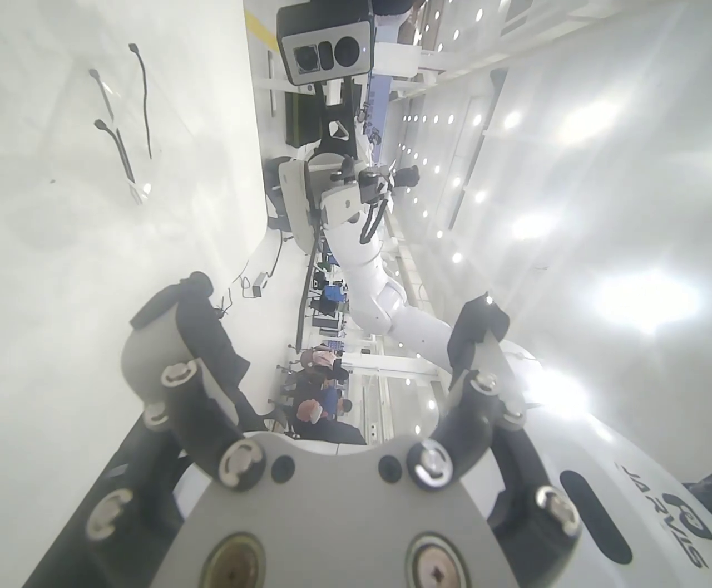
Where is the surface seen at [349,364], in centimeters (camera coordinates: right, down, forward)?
(14.5, 158.2, 541.2)

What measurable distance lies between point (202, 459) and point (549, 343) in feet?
18.325

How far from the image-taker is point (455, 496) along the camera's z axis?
0.174ft

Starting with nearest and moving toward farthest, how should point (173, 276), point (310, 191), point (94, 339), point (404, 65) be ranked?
1. point (310, 191)
2. point (94, 339)
3. point (173, 276)
4. point (404, 65)

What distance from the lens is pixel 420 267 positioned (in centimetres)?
673.3

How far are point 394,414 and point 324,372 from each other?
6.782ft

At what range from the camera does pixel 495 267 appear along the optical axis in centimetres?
500.9

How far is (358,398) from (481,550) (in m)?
5.631

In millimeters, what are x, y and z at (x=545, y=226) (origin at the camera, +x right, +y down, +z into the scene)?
(3506, -1130, 4273)

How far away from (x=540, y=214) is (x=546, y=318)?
5.969 ft

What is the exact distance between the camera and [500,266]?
16.152 feet

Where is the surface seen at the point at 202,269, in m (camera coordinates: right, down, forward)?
(-0.210, -0.034, 0.371)

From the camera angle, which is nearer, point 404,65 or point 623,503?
point 623,503

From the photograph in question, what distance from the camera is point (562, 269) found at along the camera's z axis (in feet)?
13.406

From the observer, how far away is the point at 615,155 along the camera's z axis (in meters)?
3.539

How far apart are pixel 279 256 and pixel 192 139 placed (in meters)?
2.956

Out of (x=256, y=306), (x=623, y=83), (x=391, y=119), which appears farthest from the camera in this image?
(x=391, y=119)

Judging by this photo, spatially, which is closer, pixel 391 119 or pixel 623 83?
pixel 623 83

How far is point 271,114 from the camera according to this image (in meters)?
2.314

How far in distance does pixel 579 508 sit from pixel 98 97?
586 millimetres

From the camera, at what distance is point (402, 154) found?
6.880 m

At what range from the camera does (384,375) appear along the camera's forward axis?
5544mm

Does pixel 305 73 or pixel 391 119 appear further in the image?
pixel 391 119
